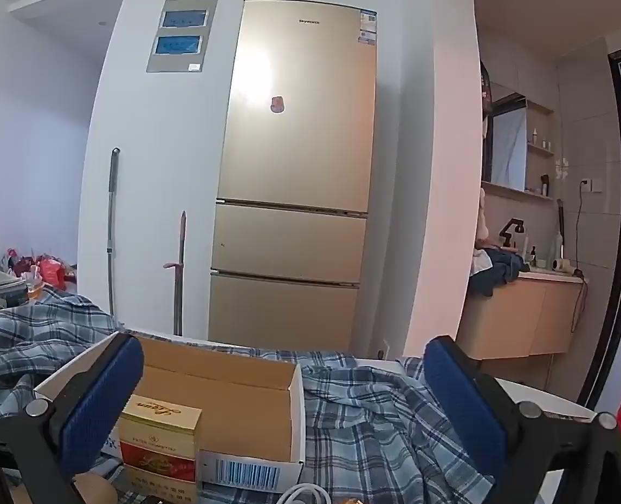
**Question:** As seen in the photo, which lies farther from the camera: point (267, 446) or the box at (228, 399)?
**Answer:** The box at (228, 399).

**Question:** What's nearer the camera in this picture, point (272, 476) or point (479, 87)?
**Answer:** Point (272, 476).

**Question:** i need the depth for point (537, 145)
In inches, please.
**Answer:** Around 63.6 in.

**Question:** The box at (228, 399) from point (128, 220), distance? In inches, please.
**Answer:** Around 60.6 in.

**Question:** In this picture, how far from the camera is point (393, 388)? In inches, please.
**Answer:** Around 14.1 in.

**Question:** Camera-to-point (490, 18) range? In inches, please.
**Answer:** Around 57.5 in.

